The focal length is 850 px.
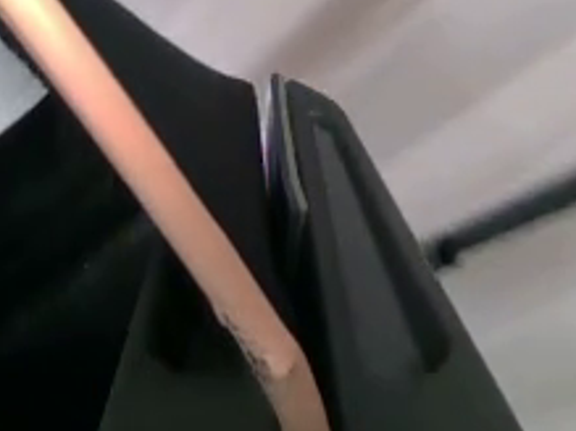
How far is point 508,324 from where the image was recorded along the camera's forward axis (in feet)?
3.838

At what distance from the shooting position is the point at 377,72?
112.0 cm

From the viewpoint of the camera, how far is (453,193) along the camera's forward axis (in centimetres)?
113.2

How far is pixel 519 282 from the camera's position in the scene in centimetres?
112.7

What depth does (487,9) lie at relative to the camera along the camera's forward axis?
981 millimetres

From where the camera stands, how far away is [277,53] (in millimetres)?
1201
